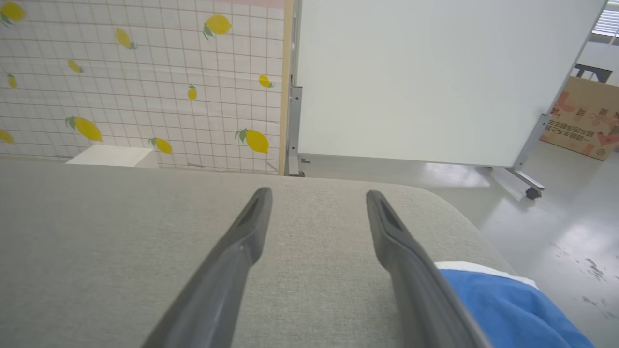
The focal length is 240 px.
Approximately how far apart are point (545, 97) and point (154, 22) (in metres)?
1.521

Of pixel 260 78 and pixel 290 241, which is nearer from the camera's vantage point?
pixel 290 241

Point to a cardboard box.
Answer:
(585, 118)

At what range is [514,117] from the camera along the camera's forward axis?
3.442 feet

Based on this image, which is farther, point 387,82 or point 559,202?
point 559,202

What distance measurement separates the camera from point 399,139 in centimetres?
108.2

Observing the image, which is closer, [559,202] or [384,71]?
[384,71]

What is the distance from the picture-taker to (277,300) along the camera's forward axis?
206 millimetres

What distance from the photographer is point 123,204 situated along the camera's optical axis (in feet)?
0.946

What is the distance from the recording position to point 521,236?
887 millimetres

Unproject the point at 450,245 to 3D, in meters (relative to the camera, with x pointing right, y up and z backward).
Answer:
(0.181, -0.093, -0.302)

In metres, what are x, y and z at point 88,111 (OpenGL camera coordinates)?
(-0.745, 0.206, -0.781)

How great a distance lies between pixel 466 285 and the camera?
7.62 inches

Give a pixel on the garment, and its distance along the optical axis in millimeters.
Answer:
(508, 309), 167 millimeters

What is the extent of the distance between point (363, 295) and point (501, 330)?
0.104m

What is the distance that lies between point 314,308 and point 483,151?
4.159ft

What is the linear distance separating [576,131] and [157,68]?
241.5 cm

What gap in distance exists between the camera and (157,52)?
0.704 m

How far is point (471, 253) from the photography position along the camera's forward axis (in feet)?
0.968
